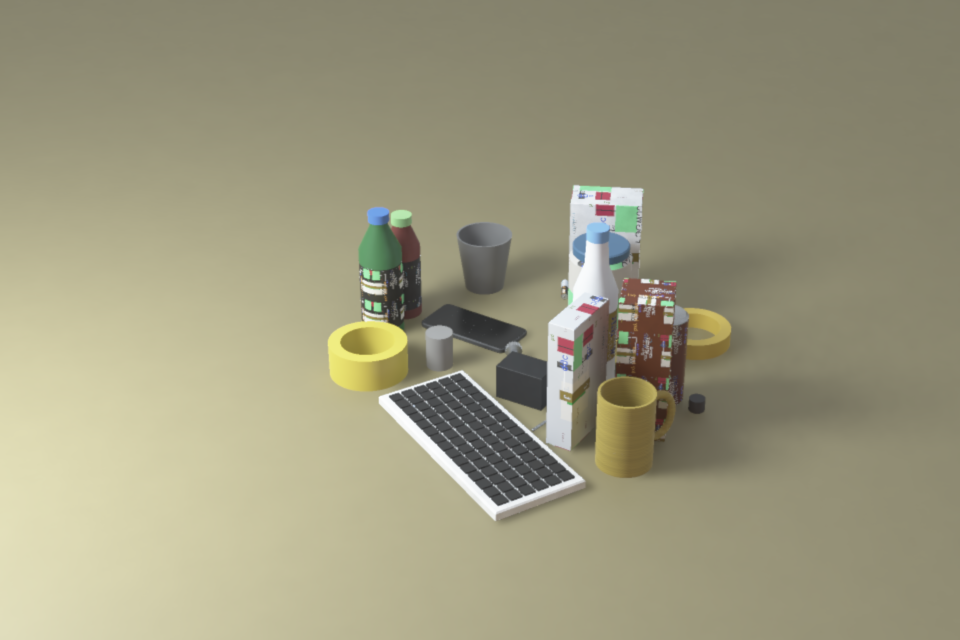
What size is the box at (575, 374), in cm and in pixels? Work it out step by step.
Physical size ≈ 19.5 cm
Endpoints: (573, 447), (579, 296)
Apparent size = √((579 - 573)² + (447 - 296)²) = 151 px
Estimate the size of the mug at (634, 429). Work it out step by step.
Physical size ≈ 12.4 cm
Endpoints: (633, 477), (637, 378)
Apparent size = √((637 - 633)² + (477 - 378)²) = 99 px
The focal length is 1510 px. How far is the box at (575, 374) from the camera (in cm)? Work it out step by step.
Depth = focal length · physical size / apparent size = 1510 · 19.5 / 151 = 195.0 cm
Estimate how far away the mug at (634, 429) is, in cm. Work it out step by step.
Depth = focal length · physical size / apparent size = 1510 · 12.4 / 99 = 189.1 cm
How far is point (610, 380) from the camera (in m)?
1.887
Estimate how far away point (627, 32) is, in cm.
331.9
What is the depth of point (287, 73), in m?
3.113
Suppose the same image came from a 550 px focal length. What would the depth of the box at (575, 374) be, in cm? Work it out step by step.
Depth = focal length · physical size / apparent size = 550 · 19.5 / 151 = 71.0 cm
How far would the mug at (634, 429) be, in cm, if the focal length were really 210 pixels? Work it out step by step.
Depth = focal length · physical size / apparent size = 210 · 12.4 / 99 = 26.3 cm
